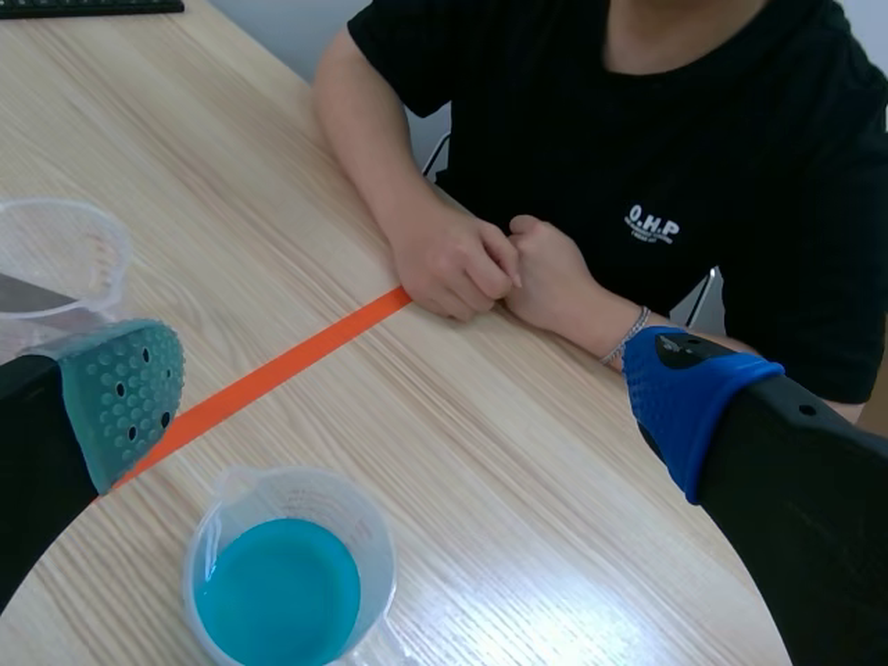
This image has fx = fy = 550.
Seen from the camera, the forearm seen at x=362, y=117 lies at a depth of 0.543 metres.
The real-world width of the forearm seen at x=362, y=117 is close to 0.084 metres.
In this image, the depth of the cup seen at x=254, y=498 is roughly 0.269 metres.
